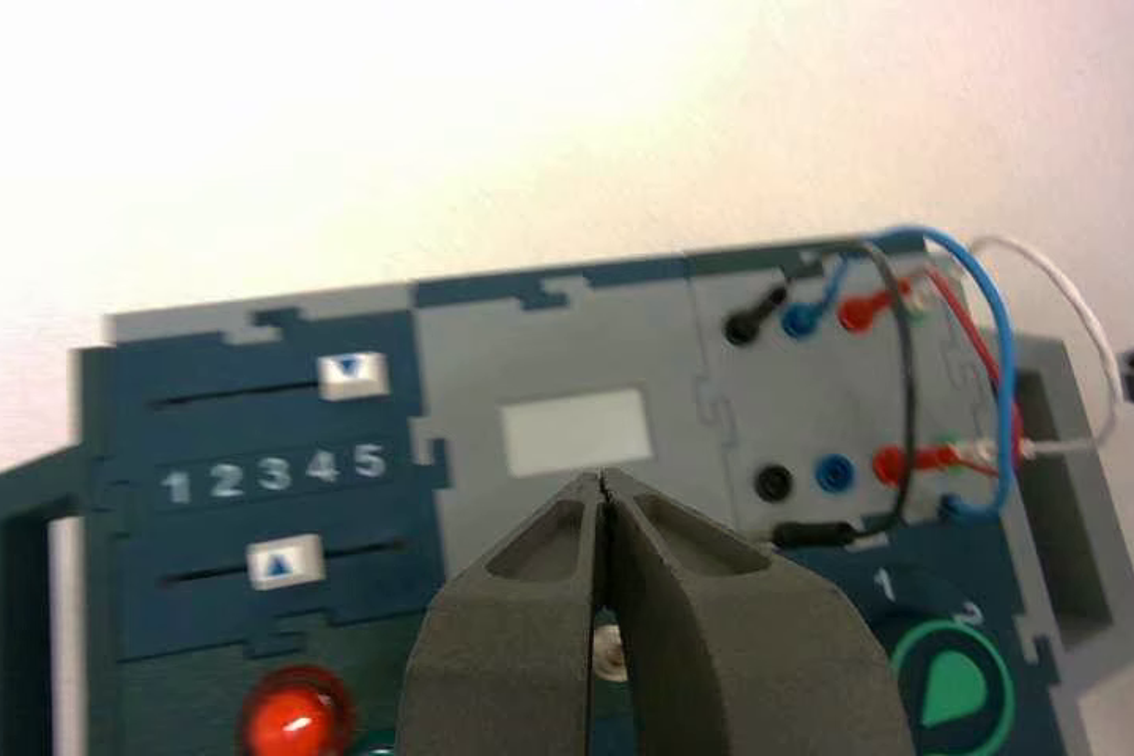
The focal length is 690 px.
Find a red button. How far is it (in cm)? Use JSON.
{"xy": [300, 707], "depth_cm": 19.7}
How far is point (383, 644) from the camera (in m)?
0.212
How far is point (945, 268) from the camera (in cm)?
26.2
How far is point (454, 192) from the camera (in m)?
0.339
